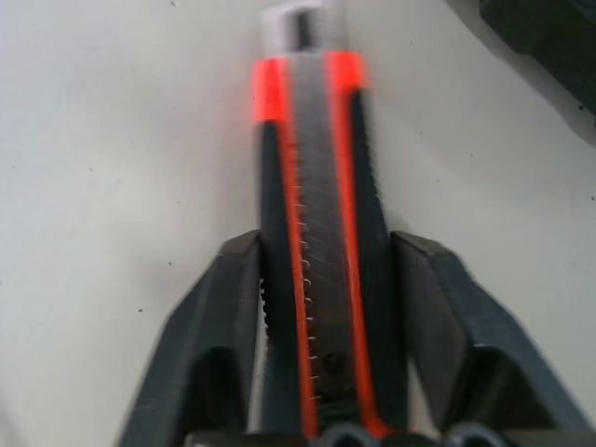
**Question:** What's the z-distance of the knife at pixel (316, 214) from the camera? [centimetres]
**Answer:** 8.8cm.

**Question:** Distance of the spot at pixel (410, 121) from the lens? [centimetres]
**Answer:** Close to 9.7cm.

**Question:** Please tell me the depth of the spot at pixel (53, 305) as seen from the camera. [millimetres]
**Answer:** The camera is 103mm from the spot at pixel (53, 305).

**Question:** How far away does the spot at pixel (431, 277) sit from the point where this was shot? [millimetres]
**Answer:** Roughly 74mm.

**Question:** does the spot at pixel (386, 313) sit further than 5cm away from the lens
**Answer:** yes

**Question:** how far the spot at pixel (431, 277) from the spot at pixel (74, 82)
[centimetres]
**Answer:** Around 11.1cm.

